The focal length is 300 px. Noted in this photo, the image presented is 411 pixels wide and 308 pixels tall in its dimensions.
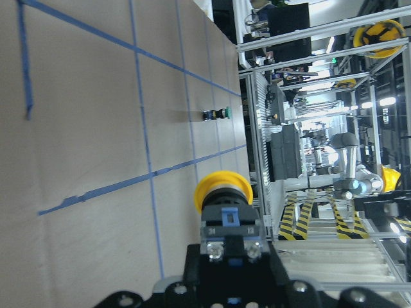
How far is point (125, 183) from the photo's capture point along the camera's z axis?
48.2 centimetres

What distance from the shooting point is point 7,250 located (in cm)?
29.1

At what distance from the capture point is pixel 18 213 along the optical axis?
30.6 cm

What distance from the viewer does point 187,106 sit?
2.494ft

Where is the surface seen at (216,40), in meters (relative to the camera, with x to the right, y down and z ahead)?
(0.020, -0.397, 1.058)

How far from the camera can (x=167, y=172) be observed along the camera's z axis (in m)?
0.622

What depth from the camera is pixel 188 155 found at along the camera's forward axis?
73.1 cm

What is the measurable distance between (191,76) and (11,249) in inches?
24.02

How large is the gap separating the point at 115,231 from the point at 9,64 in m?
0.256

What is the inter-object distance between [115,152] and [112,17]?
0.232m

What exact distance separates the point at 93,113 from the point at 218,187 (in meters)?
0.309

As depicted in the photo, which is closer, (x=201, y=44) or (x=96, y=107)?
(x=96, y=107)

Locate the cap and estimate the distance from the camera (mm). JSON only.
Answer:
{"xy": [224, 176], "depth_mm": 194}

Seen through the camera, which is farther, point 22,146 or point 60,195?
point 60,195

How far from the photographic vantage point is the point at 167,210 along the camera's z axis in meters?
0.603

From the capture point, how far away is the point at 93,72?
1.442ft

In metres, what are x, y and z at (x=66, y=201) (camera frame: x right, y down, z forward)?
(-0.176, 0.058, 0.366)

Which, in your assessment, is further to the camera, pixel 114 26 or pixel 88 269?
pixel 114 26
